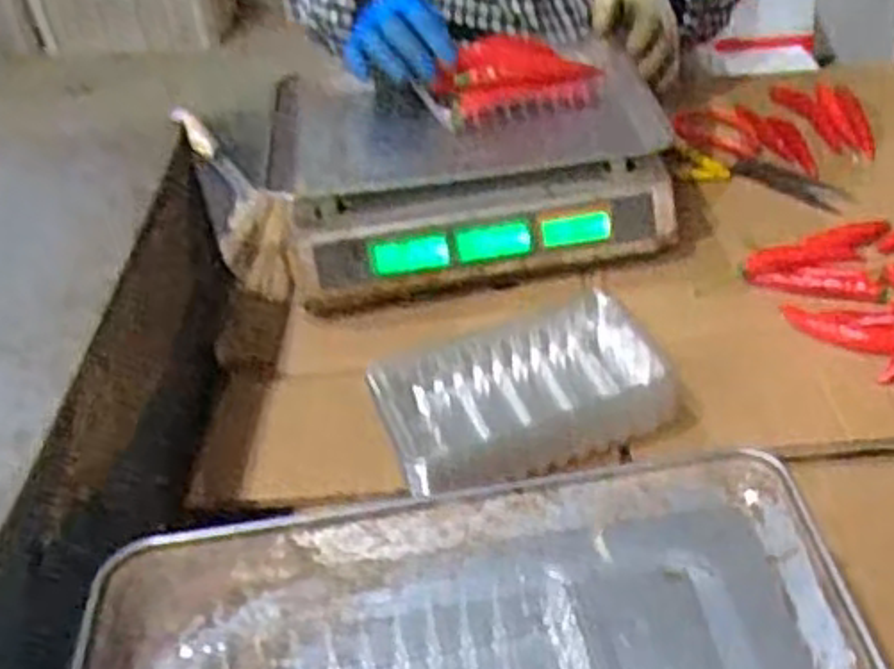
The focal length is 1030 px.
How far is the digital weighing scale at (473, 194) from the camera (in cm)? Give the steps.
Endpoints: (265, 178), (675, 134)
Actual size ≈ 37.6 cm
Size in the image = sqrt((675 - 265)^2 + (178 - 134)^2) = 412 px
Distance = focal length * actual size / size in the image = 1030 * 37.6 / 412 = 94.0 cm
